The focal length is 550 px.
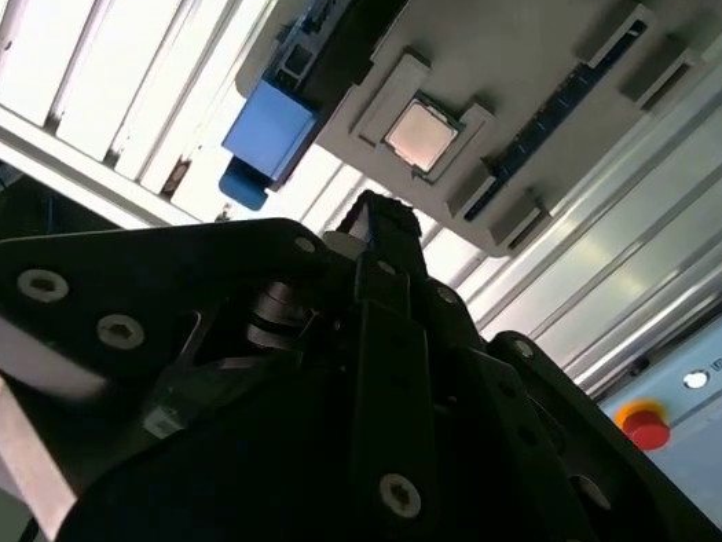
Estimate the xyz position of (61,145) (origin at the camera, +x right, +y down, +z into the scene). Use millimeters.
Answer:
(-191, -80, 337)

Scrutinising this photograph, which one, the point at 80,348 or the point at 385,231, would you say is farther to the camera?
the point at 385,231

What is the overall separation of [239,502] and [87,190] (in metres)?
0.344

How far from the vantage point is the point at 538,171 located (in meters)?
0.338

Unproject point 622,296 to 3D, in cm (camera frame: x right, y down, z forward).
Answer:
(18.9, 1.8, 39.9)

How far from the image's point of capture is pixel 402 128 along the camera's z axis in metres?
0.317

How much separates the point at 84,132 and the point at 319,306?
0.292m

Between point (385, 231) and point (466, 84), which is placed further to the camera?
point (466, 84)

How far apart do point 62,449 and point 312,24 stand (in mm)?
133

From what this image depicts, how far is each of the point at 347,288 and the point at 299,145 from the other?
7.4cm

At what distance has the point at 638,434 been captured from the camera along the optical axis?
0.399 meters

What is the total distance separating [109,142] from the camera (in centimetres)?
33.8

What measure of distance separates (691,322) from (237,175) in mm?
370

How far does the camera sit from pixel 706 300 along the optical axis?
1.316ft

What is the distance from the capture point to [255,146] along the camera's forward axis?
0.173 m

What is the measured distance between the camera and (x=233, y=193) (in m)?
0.180

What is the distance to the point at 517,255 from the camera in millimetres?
347

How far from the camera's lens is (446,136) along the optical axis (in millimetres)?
315

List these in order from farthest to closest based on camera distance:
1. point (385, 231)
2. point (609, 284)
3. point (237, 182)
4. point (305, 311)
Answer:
1. point (609, 284)
2. point (237, 182)
3. point (385, 231)
4. point (305, 311)

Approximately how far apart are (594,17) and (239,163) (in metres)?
0.224

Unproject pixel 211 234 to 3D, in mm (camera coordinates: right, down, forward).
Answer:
(-28, -7, 100)

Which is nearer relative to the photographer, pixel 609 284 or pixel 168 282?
pixel 168 282

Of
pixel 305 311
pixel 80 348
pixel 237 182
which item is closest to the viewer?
pixel 80 348
